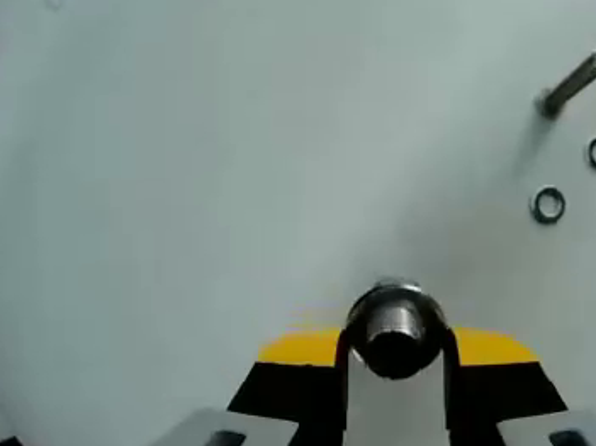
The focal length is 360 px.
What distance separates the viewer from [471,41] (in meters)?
0.158

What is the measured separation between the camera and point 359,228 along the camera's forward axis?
0.171 metres

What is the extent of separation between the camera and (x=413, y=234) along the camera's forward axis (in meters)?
0.165

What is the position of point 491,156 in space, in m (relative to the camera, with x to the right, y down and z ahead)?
(0.094, -0.031, 0.155)

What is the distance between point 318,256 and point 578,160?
144 mm

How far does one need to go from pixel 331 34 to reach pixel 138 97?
132mm

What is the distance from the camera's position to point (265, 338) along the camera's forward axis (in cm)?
18.3

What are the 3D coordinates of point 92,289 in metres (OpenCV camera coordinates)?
(-0.145, 0.049, 0.218)

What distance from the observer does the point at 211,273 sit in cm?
19.2

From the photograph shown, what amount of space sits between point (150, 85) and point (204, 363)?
0.559ft

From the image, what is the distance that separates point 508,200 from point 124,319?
0.235 meters

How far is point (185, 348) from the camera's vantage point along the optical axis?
197mm

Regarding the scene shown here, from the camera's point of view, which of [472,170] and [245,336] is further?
[245,336]

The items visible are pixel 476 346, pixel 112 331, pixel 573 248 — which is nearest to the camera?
pixel 476 346

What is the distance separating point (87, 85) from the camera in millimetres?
228

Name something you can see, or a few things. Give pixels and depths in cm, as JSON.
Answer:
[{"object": "white table", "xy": [248, 63], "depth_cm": 19.1}, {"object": "metal stud", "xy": [396, 324], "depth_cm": 11.0}]

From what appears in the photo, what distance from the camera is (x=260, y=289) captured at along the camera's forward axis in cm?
18.4
